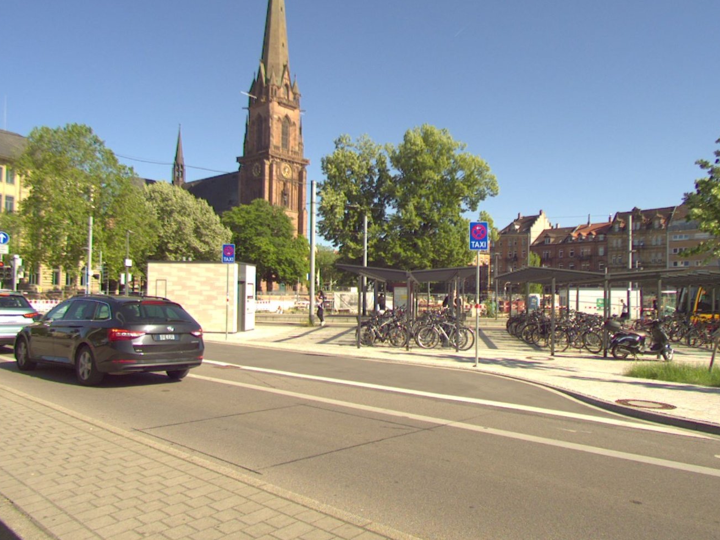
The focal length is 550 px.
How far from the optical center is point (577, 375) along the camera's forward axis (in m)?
11.5

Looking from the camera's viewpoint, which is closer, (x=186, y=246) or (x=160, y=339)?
(x=160, y=339)

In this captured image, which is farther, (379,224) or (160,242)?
(160,242)

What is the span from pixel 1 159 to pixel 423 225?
57390 mm

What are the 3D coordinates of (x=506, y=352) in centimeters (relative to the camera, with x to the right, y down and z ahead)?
(450, 248, 1670)

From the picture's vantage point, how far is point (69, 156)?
62.5 metres

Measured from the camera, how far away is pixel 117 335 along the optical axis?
867 cm

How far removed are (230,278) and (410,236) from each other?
4127 centimetres

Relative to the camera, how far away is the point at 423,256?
5742cm

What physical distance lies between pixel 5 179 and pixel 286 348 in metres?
77.1

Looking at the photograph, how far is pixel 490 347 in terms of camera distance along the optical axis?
1815cm

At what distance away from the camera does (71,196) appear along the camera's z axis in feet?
213

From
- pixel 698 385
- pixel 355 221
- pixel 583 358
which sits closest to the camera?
pixel 698 385

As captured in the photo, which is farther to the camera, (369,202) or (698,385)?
(369,202)

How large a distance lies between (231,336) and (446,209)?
132 ft

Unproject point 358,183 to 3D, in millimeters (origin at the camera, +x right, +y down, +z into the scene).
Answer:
(-109, -9829, 64693)

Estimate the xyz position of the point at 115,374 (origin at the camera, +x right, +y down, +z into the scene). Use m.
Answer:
(-3.84, 1.60, 8.66)

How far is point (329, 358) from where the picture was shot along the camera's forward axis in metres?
14.0

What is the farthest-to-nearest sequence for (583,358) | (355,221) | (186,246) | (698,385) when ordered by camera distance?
(186,246)
(355,221)
(583,358)
(698,385)

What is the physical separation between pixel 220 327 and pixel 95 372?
1354 centimetres

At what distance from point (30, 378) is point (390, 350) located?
9.82 metres

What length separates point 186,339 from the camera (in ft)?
30.4

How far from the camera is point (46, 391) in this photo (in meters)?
8.41
